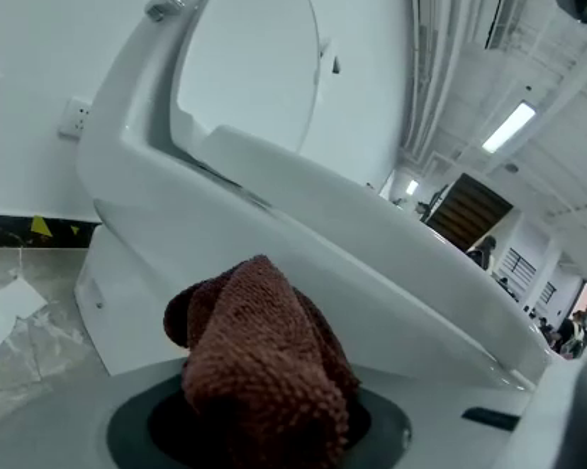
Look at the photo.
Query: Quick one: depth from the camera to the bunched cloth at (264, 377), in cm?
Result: 5.0
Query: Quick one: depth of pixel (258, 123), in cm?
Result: 34.5
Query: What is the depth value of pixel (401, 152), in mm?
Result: 4440
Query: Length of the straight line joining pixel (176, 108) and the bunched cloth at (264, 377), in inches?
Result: 10.3
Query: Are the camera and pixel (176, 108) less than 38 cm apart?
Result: Yep
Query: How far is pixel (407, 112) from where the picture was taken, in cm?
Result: 318.5
